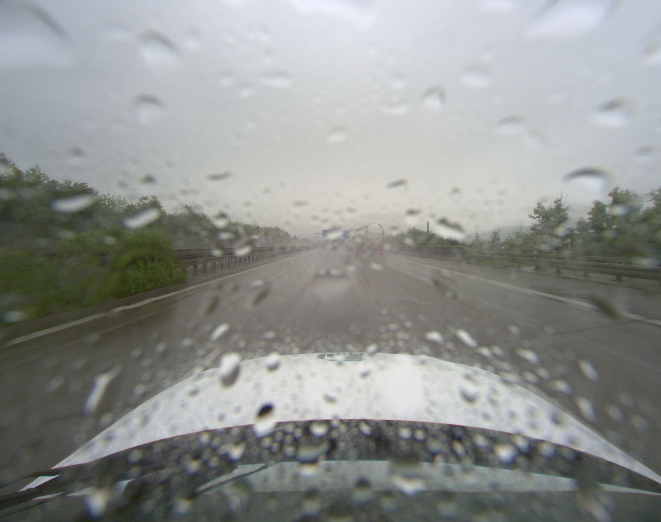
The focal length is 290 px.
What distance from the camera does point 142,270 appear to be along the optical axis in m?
9.92

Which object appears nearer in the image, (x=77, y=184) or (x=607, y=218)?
(x=607, y=218)

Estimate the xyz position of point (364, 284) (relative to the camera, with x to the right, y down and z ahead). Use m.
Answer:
(3.75, 2.37, 31.59)

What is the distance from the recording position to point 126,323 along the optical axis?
9222 mm

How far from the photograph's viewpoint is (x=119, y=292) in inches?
354

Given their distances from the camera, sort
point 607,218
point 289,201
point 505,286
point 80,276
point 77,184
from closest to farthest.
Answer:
point 80,276 < point 505,286 < point 607,218 < point 77,184 < point 289,201

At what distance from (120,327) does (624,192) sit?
93.9 ft

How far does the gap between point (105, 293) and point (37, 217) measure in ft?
95.1

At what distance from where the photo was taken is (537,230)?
846 inches

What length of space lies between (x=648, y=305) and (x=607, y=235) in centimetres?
1735

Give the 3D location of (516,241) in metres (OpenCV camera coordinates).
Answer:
(20.00, -2.10, 30.74)

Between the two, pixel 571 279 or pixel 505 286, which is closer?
pixel 505 286

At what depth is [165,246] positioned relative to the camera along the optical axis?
12107mm

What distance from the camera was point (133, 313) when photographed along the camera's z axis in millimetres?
9341

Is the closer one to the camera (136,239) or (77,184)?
(136,239)

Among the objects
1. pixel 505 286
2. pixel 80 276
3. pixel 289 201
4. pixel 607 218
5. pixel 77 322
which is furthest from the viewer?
pixel 289 201

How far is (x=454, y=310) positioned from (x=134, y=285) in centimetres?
947

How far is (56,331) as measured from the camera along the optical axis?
5675 millimetres

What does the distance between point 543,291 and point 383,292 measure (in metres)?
22.9

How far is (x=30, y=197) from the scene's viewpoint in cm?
2744

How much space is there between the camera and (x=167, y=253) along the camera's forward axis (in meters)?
12.3

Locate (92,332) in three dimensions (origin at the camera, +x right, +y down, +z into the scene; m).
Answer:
(-6.23, 1.81, 7.93)

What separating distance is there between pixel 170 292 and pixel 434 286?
388 inches
